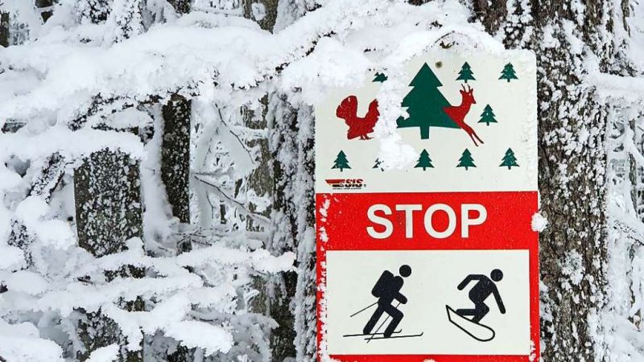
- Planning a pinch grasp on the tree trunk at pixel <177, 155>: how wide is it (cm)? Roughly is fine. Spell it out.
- Ten centimetres.
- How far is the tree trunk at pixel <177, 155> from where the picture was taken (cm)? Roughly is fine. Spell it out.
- Three hundred forty-nine centimetres.
